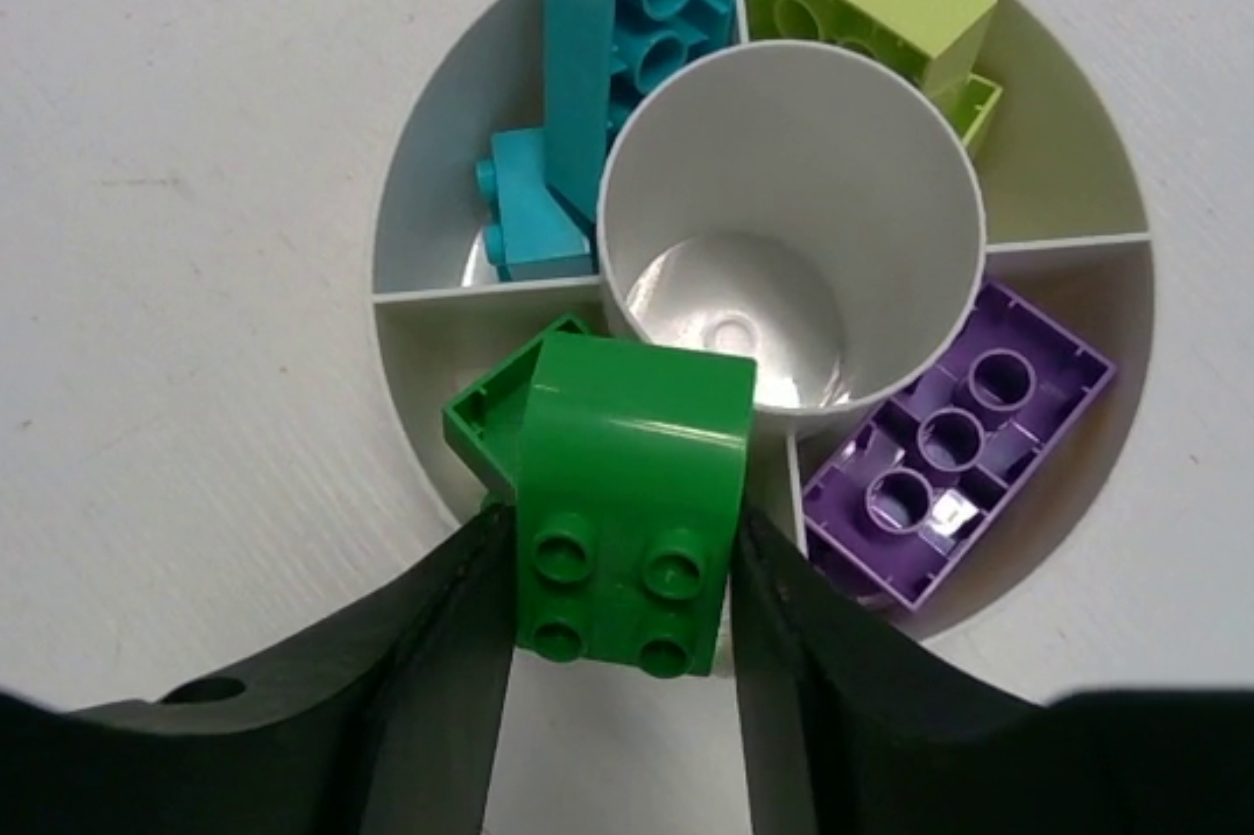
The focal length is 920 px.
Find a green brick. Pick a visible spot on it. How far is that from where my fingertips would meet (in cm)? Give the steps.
Where the fingertips would meet: pixel (623, 528), depth ≈ 14.9 cm
Green brick: pixel (632, 425), depth ≈ 12.8 cm
Ahead = object depth - fingertip depth = 12.8 - 14.9 = -2.1 cm
Right of the fingertips ≈ 0.2 cm
Down from the fingertips ≈ -1.7 cm
Distance = √(ahead² + right² + down²) = √((-2.1)² + 0.2² + (-1.7)²) = 2.7 cm
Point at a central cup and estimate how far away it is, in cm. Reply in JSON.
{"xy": [844, 162], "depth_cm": 16.7}
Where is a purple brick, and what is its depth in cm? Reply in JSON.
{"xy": [912, 488], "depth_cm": 18.1}
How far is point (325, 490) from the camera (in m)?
0.252
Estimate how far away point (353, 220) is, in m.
0.262
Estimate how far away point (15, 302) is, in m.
0.255
